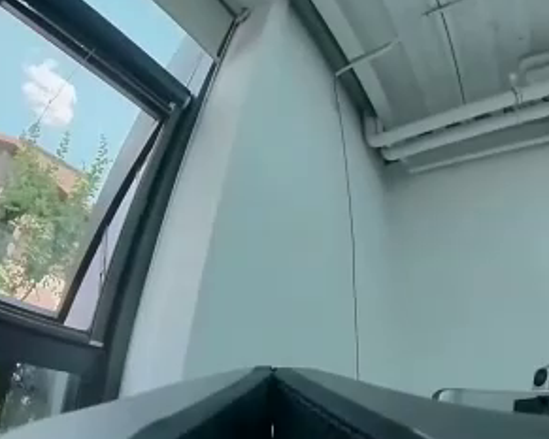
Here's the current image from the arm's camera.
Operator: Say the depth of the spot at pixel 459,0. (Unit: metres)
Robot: about 1.15 m
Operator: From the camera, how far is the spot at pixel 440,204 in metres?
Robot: about 1.74 m
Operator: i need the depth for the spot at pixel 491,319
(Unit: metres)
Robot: about 1.28 m
